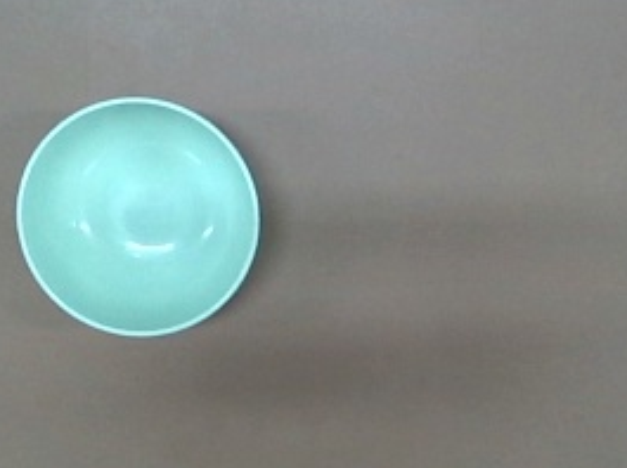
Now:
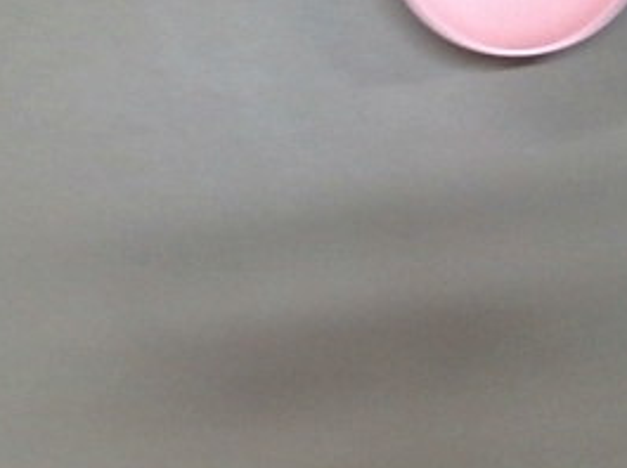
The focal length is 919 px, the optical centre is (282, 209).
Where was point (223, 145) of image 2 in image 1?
out of view
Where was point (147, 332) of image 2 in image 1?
[25, 103]
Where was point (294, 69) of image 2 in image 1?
out of view
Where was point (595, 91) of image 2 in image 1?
out of view
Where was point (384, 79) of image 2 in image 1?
out of view
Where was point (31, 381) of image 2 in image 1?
out of view
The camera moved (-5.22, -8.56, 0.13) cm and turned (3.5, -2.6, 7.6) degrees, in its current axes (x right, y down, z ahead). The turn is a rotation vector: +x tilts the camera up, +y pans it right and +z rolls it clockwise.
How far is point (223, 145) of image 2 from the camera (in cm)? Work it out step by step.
Match in image 1: out of view, so can't triangulate
Depth ≈ 54.4 cm
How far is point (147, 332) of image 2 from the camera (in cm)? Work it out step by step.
Match in image 1: (25, 103)
Lens distortion: small
With the camera's turn undone = (25, 103) rotated by (-3.5, 2.6, -7.6) degrees = (62, 192)
Disparity in y = 192 - 332 = -140 px
Pixels from centre = 192 - 209 = -17 px
Depth = (focal length × move down - pixels from centre × move ahead) / disparity = (919 × (-8.56) - (-17) × 0.13) / (-140) = (-7866.64 - (-2.21)) / (-140) = -7864.43 / (-140) = 56.2 cm
